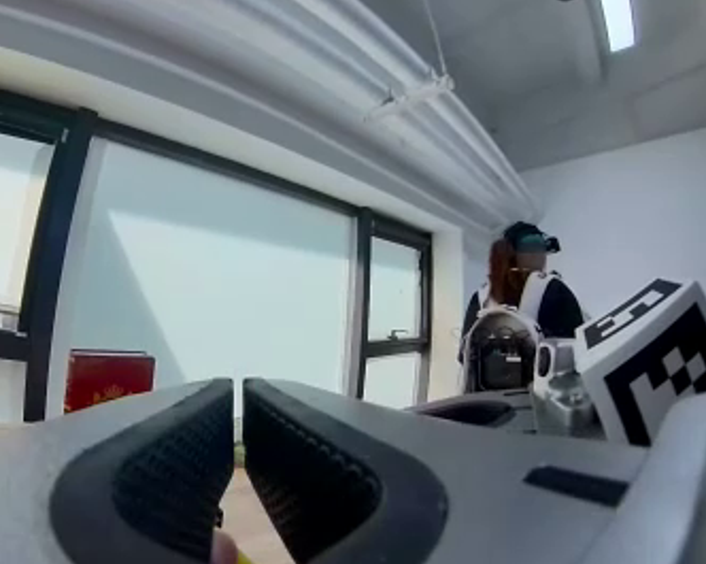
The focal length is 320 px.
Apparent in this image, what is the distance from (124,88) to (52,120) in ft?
1.126

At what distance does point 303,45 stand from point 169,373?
1355mm

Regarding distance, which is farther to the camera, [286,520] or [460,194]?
[460,194]

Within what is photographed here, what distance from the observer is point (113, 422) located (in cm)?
6.6

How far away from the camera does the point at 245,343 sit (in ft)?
4.771

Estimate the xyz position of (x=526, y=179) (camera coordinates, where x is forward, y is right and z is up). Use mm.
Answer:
(3245, 1815, 954)

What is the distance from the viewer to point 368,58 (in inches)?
40.77

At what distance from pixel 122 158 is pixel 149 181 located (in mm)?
152

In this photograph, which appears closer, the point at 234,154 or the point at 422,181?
the point at 234,154

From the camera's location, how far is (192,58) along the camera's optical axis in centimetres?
86.6

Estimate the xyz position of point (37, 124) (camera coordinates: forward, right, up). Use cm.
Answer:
(64.4, -104.5, 52.3)

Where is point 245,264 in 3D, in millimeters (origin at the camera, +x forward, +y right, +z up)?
(1437, -490, 72)

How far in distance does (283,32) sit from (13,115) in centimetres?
99.8

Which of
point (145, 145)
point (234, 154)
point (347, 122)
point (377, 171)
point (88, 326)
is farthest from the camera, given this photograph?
point (377, 171)

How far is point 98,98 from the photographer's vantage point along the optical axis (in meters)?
0.724

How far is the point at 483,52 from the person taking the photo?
7.893 ft

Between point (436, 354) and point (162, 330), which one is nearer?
point (162, 330)

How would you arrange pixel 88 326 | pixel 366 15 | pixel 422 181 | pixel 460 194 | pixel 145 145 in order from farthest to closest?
pixel 460 194 → pixel 422 181 → pixel 145 145 → pixel 88 326 → pixel 366 15

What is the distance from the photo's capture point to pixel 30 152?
2.373ft

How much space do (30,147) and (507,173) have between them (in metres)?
2.576

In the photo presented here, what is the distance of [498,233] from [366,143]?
2.222 m

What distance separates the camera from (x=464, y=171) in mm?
1983

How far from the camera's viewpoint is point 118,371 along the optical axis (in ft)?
1.657
